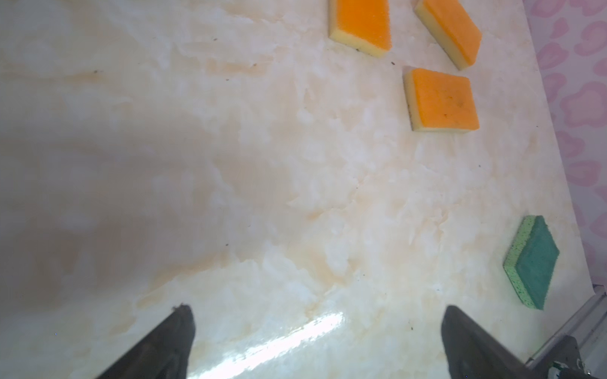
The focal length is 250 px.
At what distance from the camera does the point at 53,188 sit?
15.2cm

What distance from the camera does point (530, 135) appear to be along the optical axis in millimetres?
446

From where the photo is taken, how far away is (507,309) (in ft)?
1.107

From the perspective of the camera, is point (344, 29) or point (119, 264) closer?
point (119, 264)

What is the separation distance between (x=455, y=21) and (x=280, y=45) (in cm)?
28.3

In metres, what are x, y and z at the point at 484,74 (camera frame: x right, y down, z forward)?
(0.303, -0.179, 0.396)

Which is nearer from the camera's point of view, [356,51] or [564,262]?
[356,51]

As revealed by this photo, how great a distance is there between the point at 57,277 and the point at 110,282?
0.082ft

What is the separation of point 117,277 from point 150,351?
4.27 inches

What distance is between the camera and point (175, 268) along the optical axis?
17.3cm

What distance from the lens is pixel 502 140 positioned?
0.394 m

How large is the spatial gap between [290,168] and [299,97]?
0.216 ft

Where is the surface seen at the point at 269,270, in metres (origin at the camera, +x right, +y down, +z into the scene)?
(-0.026, 0.059, 0.200)

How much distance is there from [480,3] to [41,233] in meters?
0.643

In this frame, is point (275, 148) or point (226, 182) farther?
point (275, 148)

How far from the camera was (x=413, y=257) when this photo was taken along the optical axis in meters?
0.271

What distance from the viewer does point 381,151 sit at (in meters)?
0.270

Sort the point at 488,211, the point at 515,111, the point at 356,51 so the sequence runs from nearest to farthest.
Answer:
the point at 356,51
the point at 488,211
the point at 515,111

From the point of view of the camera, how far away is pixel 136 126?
0.173 m

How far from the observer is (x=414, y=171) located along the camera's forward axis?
289mm

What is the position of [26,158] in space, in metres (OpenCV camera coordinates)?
(-0.156, -0.017, 0.148)

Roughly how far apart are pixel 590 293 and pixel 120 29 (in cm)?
80.0

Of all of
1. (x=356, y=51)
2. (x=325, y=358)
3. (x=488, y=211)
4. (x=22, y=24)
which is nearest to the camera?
(x=22, y=24)
